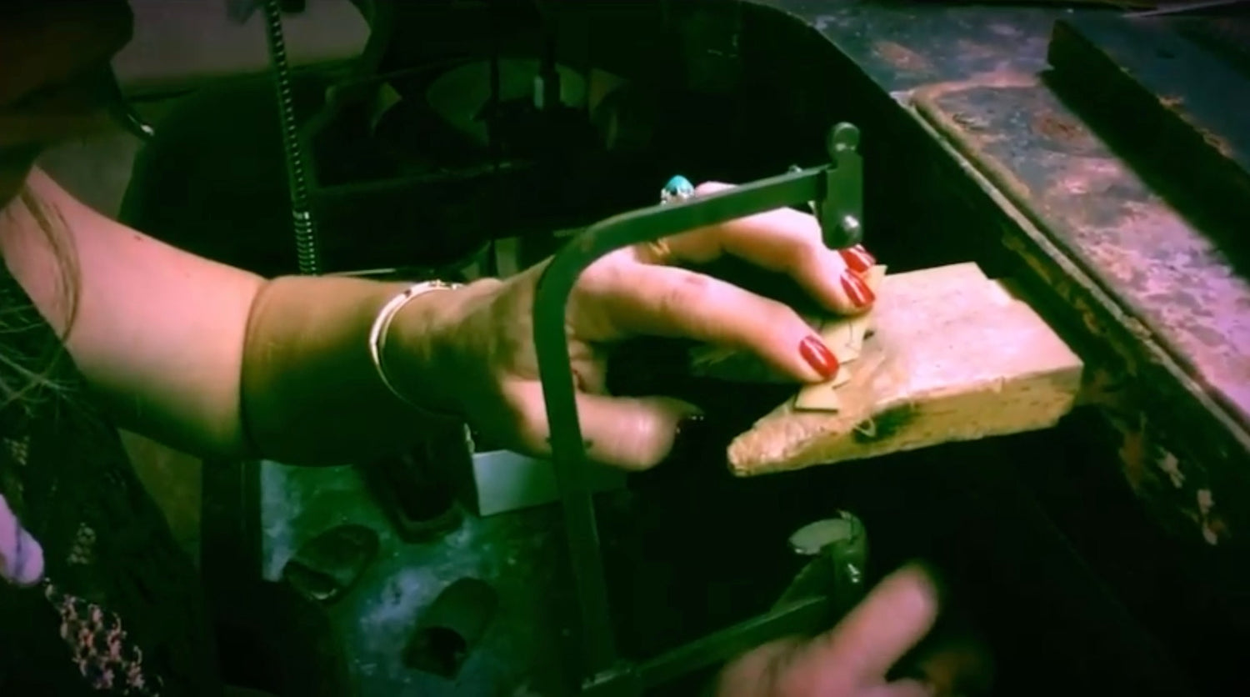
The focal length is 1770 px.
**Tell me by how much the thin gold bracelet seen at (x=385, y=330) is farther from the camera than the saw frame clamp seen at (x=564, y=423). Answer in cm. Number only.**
16.8

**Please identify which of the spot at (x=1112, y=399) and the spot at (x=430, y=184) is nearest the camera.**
spot at (x=1112, y=399)

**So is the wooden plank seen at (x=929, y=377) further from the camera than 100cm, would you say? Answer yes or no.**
no

